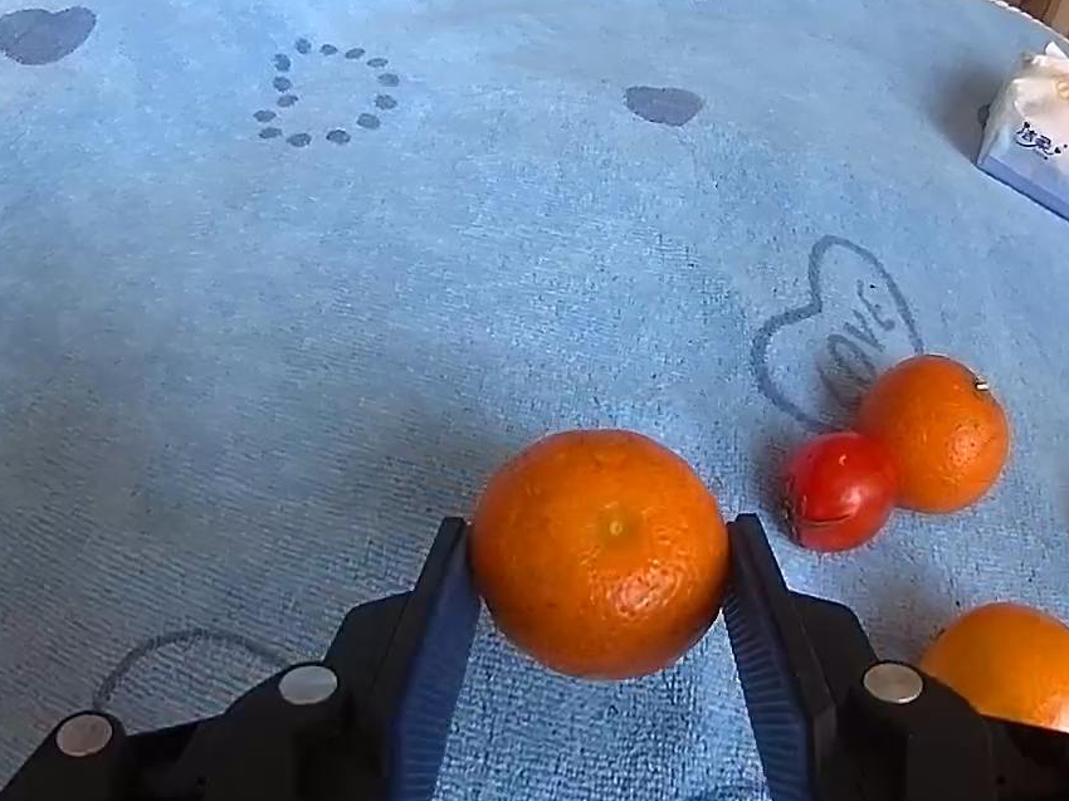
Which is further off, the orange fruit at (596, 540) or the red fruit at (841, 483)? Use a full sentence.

From the camera's viewpoint, the farther of the orange fruit at (596, 540) and the red fruit at (841, 483) is the red fruit.

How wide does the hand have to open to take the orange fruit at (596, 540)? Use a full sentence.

The breadth of the orange fruit at (596, 540) is about 3.7 centimetres.

